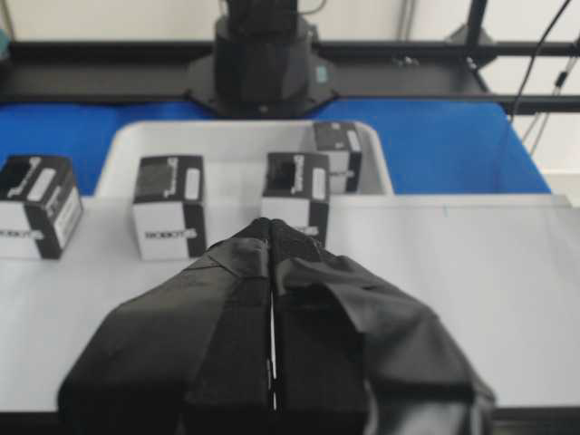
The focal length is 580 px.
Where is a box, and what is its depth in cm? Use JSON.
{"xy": [41, 207], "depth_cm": 39.3}
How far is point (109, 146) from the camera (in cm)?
67.0
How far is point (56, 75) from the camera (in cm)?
80.3
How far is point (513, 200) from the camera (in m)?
0.486
